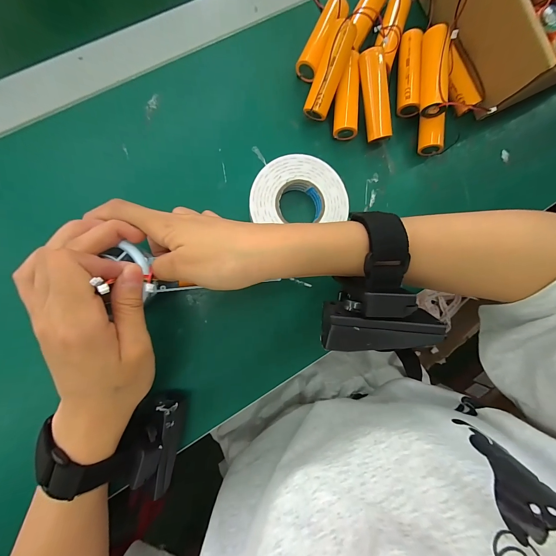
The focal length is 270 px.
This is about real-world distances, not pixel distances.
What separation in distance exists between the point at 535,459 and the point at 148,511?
90.6cm

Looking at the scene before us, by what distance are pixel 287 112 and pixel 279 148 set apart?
35 millimetres

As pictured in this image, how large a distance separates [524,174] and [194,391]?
1.315 feet

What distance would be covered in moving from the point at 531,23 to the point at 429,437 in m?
0.32

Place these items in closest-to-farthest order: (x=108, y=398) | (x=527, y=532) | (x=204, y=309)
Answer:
(x=527, y=532)
(x=108, y=398)
(x=204, y=309)

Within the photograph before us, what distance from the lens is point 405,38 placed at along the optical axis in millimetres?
254

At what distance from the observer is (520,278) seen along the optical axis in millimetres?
165

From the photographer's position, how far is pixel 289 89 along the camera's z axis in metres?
0.26

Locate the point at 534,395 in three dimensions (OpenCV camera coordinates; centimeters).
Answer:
(17.8, 8.2, 18.7)

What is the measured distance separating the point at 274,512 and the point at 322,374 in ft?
0.61

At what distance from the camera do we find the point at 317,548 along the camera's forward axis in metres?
0.15

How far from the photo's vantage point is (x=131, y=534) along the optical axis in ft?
2.24

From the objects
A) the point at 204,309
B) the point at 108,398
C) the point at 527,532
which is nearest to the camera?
the point at 527,532

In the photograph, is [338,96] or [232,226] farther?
[338,96]

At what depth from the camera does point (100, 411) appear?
0.538 feet

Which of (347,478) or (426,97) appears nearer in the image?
(347,478)

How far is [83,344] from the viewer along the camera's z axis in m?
0.14

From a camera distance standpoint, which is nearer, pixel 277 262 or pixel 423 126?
pixel 277 262

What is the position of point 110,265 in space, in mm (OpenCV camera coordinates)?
(-96, -7, 155)

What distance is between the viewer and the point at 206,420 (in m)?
0.24

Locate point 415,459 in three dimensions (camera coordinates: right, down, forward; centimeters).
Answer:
(8.2, 10.9, 16.1)

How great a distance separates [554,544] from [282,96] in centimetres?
33.9

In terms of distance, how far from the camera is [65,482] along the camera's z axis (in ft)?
0.54
